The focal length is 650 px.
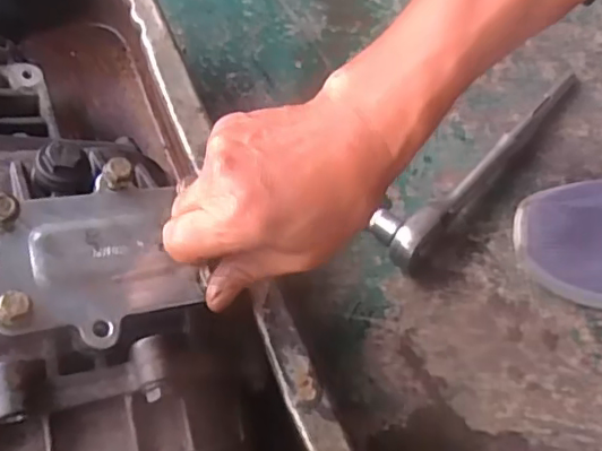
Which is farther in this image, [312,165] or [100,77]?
[100,77]

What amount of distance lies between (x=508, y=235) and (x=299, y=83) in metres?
0.223

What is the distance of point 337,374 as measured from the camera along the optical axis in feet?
1.626

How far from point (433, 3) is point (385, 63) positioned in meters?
0.039

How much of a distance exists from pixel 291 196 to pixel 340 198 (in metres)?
0.024

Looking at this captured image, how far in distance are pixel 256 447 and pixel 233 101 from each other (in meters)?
0.311

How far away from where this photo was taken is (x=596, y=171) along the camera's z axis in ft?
1.845

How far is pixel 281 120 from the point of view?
12.71 inches

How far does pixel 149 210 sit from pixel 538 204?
0.990ft

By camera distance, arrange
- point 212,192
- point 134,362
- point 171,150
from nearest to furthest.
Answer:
1. point 212,192
2. point 134,362
3. point 171,150

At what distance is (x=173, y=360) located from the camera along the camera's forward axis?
34.6cm

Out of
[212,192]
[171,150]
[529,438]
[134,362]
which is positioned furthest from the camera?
[171,150]

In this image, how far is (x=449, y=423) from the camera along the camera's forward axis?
0.485 metres

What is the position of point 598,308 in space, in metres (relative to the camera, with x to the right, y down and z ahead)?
(0.225, 0.062, 0.519)

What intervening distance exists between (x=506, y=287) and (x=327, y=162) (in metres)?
0.269

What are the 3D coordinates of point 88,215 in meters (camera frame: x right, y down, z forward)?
(-0.118, -0.006, 0.353)

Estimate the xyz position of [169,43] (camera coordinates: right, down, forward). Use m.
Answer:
(-0.097, -0.134, 0.465)

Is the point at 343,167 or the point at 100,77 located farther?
the point at 100,77

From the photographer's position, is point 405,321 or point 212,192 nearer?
point 212,192

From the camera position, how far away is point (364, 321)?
510 mm

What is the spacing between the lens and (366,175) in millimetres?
316

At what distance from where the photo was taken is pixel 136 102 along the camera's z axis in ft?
1.850

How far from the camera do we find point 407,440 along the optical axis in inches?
18.94
